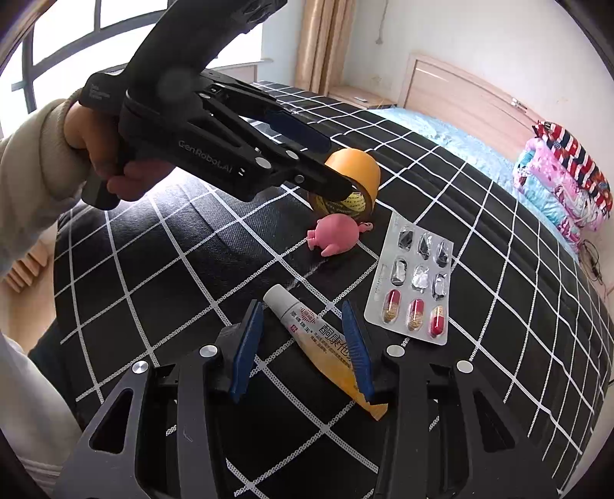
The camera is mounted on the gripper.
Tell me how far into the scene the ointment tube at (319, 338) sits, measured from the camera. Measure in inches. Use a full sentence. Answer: From the lens, the ointment tube at (319, 338) is about 4.6 inches away.
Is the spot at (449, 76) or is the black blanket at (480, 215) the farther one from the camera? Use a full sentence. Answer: Of the pair the spot at (449, 76) and the black blanket at (480, 215), the one farther out is the spot at (449, 76).
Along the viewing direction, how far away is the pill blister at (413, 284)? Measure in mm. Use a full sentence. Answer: From where the picture was taken, the pill blister at (413, 284) is about 147 millimeters away.
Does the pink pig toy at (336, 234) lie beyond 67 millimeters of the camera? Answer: Yes
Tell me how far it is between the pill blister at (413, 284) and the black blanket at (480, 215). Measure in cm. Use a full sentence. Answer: The distance separating the pill blister at (413, 284) and the black blanket at (480, 215) is roughly 14.1 centimeters.
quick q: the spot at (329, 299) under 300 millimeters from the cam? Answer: Yes
